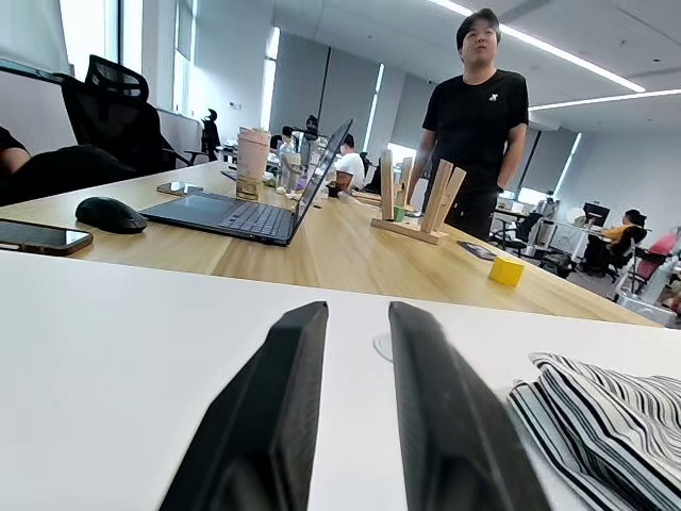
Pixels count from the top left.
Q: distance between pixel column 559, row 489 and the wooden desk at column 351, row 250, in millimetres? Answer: I'd say 458 millimetres.
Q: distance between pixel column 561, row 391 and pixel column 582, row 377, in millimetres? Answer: I'd say 23 millimetres.
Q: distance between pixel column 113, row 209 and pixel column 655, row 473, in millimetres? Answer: I'd say 560 millimetres.
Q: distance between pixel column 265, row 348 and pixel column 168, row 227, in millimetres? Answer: I'd say 472 millimetres.
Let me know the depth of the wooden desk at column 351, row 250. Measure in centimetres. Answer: Looks like 59.3 centimetres.
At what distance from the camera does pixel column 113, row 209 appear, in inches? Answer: Looks like 16.2 inches.
